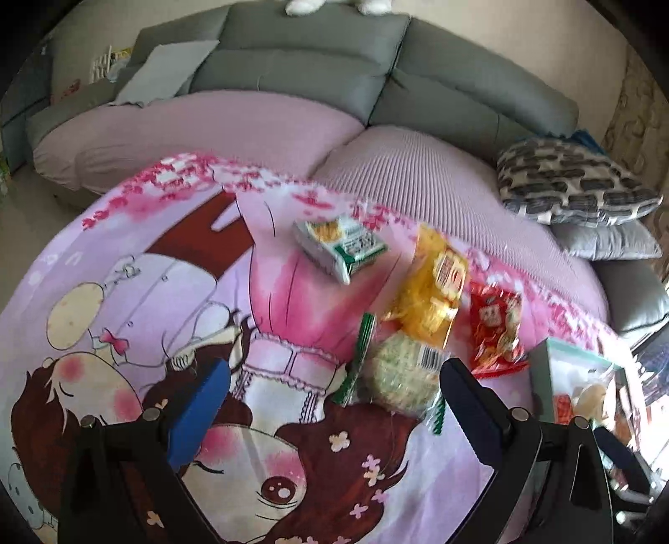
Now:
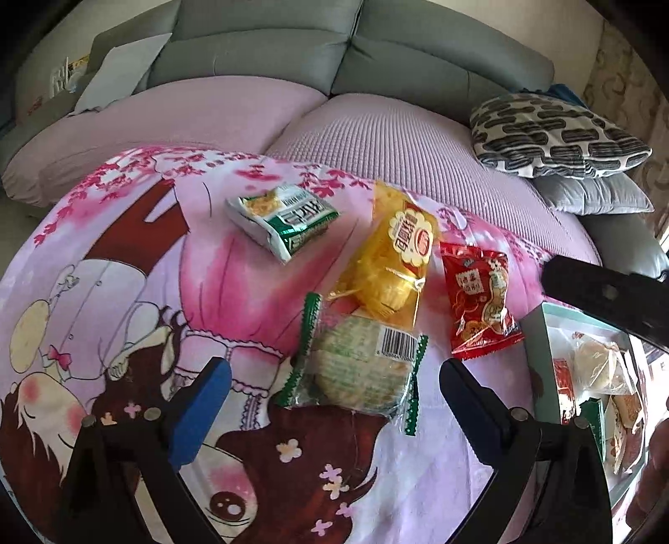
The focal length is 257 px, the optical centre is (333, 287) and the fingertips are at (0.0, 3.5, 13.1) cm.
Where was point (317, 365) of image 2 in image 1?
[372, 370]
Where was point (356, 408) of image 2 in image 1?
[399, 407]
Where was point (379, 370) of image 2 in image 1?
[419, 379]
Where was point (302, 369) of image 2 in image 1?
[357, 374]
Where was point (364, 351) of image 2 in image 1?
[408, 362]
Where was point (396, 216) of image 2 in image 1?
[438, 256]
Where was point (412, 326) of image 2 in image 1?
[442, 347]
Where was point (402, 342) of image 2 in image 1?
[436, 359]
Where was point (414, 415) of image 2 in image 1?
[441, 418]
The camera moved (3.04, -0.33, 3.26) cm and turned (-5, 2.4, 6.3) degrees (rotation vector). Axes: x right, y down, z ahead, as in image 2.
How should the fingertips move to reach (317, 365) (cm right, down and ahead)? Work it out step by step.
Match in image 1: (372, 370)
Lens distortion: small
Without the rotation = (372, 370) rotated by (5, -2.4, -6.3) degrees = (368, 341)
Parallax in x = 368 - 317 = 51 px
Pixels from centre = 368 - 333 = 35 px
Depth = (focal length * move right - pixels from centre * move ahead) / parallax = (257 * 3.04 - 35 * 3.26) / 51 = (781.28 - 114.1) / 51 = 667.18 / 51 = 13.1 cm
Right of the camera = (x - centre x) * depth / focal length = (317 - 333) * 13.1 / 257 = -0.8 cm
Down from the camera = (y - centre y) * depth / focal length = (365 - 287) * 13.1 / 257 = 4.0 cm
From the fingertips = (right, down, depth) - fingertips = (-0.8, 4.0, 13.1) - (0.0, 3.5, 13.1) = (-0.8, 0.5, 0.0) cm
Between the fingers? yes
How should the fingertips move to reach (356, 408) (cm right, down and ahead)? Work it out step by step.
Match in image 1: (399, 407)
Lens distortion: too large to triangulate
Depth by eye: about 11.6 cm
Right of the camera: about 1.1 cm
Down from the camera: about 5.9 cm
From the fingertips = (right, down, depth) - fingertips = (1.1, 5.9, 11.6) - (0.0, 3.5, 13.1) = (1.1, 2.4, -1.5) cm
Between the fingers? no
